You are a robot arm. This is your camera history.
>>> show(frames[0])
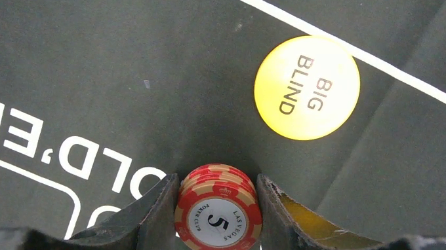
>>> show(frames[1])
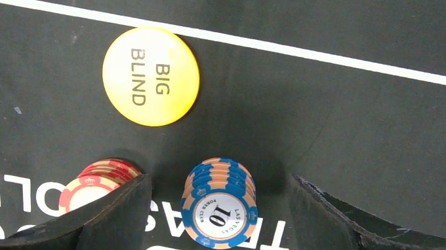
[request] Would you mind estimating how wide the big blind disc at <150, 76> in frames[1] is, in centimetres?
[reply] 4.8 centimeters.
